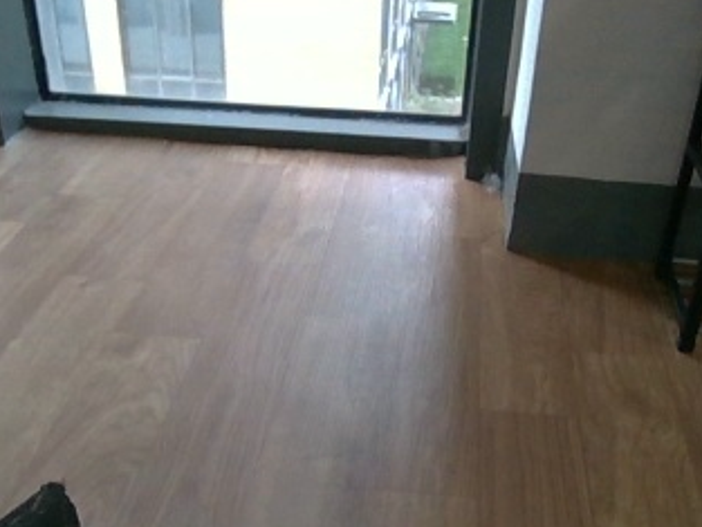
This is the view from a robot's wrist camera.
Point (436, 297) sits 1134 mm from the camera.
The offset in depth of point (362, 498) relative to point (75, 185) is -666 mm.
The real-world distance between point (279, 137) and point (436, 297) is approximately 605 mm.
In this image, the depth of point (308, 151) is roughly 1592 mm.
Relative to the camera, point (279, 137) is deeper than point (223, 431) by 731 mm.
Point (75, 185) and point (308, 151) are 400 mm apart.
